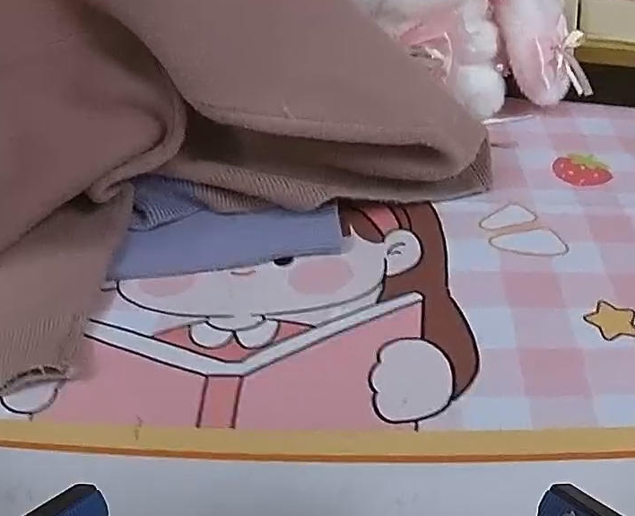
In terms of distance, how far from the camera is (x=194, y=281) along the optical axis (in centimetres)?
31.8

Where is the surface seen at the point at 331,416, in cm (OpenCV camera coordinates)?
(0.5, 5.9, 24.5)

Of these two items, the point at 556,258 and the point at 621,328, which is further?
the point at 556,258

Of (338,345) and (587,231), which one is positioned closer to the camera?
(338,345)

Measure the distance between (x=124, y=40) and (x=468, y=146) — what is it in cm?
18.5

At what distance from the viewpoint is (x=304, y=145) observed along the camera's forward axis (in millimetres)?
343

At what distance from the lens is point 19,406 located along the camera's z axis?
25.8 centimetres

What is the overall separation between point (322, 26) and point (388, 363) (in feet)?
0.57

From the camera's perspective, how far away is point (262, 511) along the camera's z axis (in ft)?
0.69

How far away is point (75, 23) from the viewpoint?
30.1 cm

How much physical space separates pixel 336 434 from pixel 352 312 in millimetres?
69

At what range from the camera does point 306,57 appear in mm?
324

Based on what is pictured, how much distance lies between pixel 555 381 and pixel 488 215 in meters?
0.12

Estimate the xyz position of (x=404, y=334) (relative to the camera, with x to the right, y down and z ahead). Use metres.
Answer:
(0.037, 0.032, 0.279)

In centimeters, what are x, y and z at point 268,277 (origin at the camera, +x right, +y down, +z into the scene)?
(-2.3, 0.9, 31.6)

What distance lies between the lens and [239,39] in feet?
1.02

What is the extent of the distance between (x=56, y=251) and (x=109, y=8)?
12.5 cm

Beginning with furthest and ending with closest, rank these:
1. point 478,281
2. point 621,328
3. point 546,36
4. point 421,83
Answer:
point 546,36, point 421,83, point 478,281, point 621,328

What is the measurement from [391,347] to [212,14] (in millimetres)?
176

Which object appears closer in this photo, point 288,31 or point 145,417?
point 145,417

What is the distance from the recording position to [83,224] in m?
0.34

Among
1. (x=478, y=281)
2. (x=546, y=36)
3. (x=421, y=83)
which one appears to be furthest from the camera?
(x=546, y=36)

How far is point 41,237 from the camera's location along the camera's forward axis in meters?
0.33
